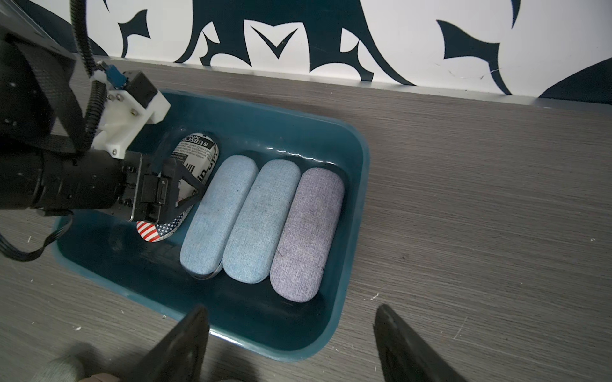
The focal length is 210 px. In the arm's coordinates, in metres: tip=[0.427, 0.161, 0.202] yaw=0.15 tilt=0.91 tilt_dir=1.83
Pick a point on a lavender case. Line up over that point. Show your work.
Lavender case: at (307, 232)
Going straight down, the gripper lands at: (316, 306)
Gap right in the image ≈ -0.005 m
Gap up in the image ≈ 0.073 m
Image right, in the arm's axes = (cos(yaw), sin(yaw)) = (cos(0.15), sin(0.15)) = (0.989, 0.149)
Image up, in the arm's axes = (-sin(yaw), cos(yaw)) = (-0.149, 0.989)
Move = gap right × image right + gap up × image up = -0.005 × (0.989, 0.149) + 0.073 × (-0.149, 0.989) = (-0.016, 0.071) m
Goal = tip + move = (0.427, 0.161) + (-0.016, 0.071) = (0.411, 0.232) m
Distance to move = √((-0.016)² + 0.071²) = 0.073 m
Lined up to begin with (within 0.02 m)? 0.073 ≥ 0.02, so no
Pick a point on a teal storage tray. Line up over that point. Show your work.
Teal storage tray: at (356, 211)
Going straight down, the gripper lands at: (316, 306)
Gap right in the image ≈ 0.048 m
Gap up in the image ≈ 0.085 m
Image right, in the arm's axes = (cos(yaw), sin(yaw)) = (cos(0.15), sin(0.15)) = (0.989, 0.149)
Image up, in the arm's axes = (-sin(yaw), cos(yaw)) = (-0.149, 0.989)
Move = gap right × image right + gap up × image up = 0.048 × (0.989, 0.149) + 0.085 × (-0.149, 0.989) = (0.035, 0.091) m
Goal = tip + move = (0.427, 0.161) + (0.035, 0.091) = (0.462, 0.252) m
Distance to move = √(0.035² + 0.091²) = 0.097 m
Lined up to begin with (within 0.02 m)? 0.097 ≥ 0.02, so no
